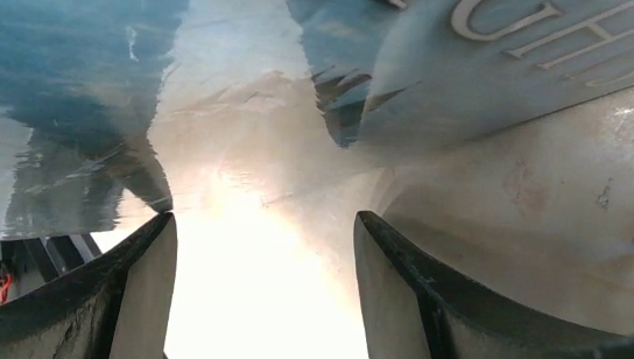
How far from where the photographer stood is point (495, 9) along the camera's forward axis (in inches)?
2.67

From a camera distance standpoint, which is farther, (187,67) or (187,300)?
(187,300)

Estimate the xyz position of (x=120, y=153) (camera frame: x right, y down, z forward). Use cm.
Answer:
(-3.8, -0.5, 9.4)

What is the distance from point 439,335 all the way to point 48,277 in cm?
29.6

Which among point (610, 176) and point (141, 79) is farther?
point (610, 176)

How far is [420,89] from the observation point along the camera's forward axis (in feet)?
0.30

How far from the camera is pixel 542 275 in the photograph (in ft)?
0.41

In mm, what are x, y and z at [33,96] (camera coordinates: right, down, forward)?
(-39, -11, 65)

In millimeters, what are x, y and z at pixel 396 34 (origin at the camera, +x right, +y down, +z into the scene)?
(11, -20, 69)

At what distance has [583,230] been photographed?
0.12 m

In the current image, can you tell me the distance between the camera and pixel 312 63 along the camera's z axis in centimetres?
7.3

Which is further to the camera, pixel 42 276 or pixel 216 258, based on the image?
pixel 42 276

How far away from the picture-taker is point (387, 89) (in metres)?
0.09

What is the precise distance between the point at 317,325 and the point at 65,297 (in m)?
0.11

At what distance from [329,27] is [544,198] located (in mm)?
82

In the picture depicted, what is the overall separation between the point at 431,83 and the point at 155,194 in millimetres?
79

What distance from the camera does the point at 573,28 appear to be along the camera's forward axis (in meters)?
0.08

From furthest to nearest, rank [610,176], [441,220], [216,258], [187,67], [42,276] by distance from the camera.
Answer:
[42,276] > [216,258] > [441,220] > [610,176] > [187,67]

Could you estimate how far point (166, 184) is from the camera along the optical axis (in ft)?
0.41

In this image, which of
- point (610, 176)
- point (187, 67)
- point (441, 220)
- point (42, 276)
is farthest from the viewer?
point (42, 276)

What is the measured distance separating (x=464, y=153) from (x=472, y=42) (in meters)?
0.06

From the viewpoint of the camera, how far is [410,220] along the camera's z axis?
146 millimetres

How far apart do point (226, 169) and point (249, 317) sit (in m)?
0.09
